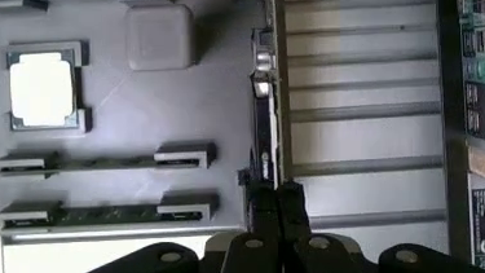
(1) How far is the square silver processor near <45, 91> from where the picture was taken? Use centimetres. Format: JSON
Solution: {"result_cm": 34.8}
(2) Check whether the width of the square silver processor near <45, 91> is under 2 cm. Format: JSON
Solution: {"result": false}
